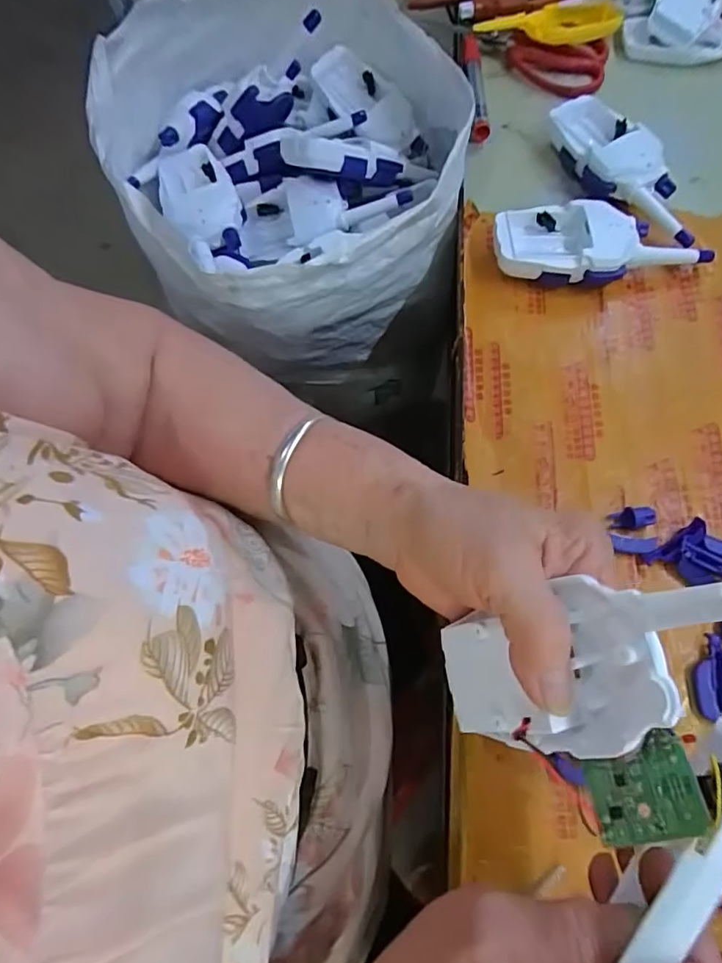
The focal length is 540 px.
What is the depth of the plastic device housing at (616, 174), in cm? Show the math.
Edges: (550, 111), (694, 245)
Physical size ~ 16.6 cm
Size in the image = sqrt((694 - 550)**2 + (245 - 111)**2) = 197 px
Depth = focal length * physical size / size in the image = 540 * 16.6 / 197 = 45.5 cm
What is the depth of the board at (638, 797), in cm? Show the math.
Edges: (653, 730), (691, 841)
Physical size ~ 4.3 cm
Size in the image = sqrt((691 - 653)**2 + (841 - 730)**2) = 117 px
Depth = focal length * physical size / size in the image = 540 * 4.3 / 117 = 19.8 cm
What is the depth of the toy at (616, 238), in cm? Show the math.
Edges: (493, 250), (713, 251)
Physical size ~ 17.3 cm
Size in the image = sqrt((713 - 493)**2 + (251 - 250)**2) = 220 px
Depth = focal length * physical size / size in the image = 540 * 17.3 / 220 = 42.5 cm
